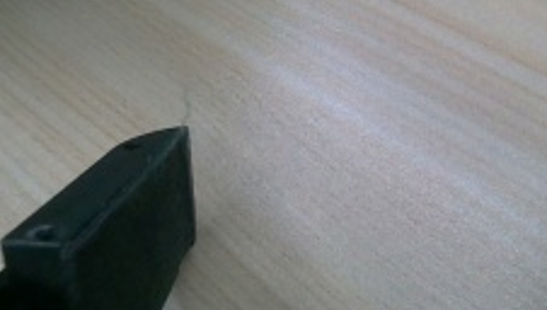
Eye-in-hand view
> Along the optical axis, what's the offset from the spot at pixel (315, 178) to the spot at pixel (260, 6)? Give it in centimetres. Leave out the unit.
2.0
> Along the optical axis, what's the offset from the spot at pixel (499, 146) to the spot at pixel (25, 85)? Give it in centimetres. Leave out the unit.
2.3
> Estimate the distance between the camera and the spot at pixel (494, 1). Give it in centimetres. Leave out the unit.
12.0
> Is the spot at pixel (434, 23) at less than 20 centimeters from the camera?
yep
> At what distance from the camera does the spot at pixel (279, 124) appear? Give it in centimetres. Leave out the unit.
11.4
